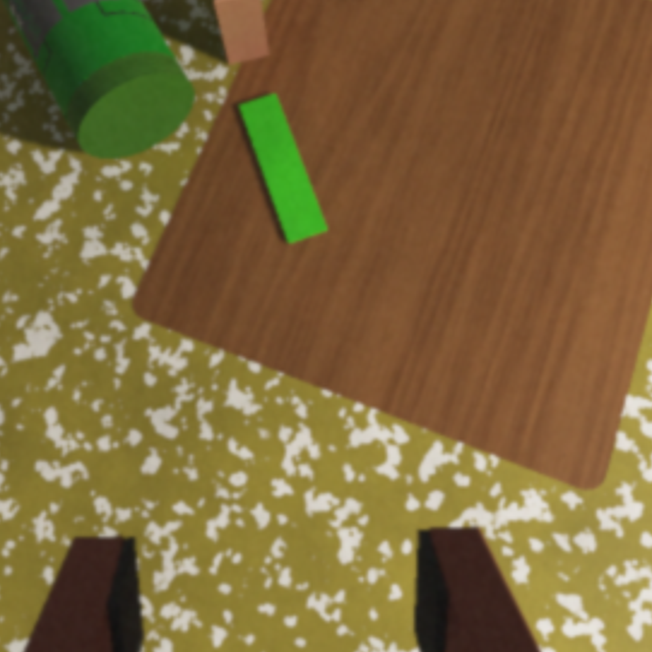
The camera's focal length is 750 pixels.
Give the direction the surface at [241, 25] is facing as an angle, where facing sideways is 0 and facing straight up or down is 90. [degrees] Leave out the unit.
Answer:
0
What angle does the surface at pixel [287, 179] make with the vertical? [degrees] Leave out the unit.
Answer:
90
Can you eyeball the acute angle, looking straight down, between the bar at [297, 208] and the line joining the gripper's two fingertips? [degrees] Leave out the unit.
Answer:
73
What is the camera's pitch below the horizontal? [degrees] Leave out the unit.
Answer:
77
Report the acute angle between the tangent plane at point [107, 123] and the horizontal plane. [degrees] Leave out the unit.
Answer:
90
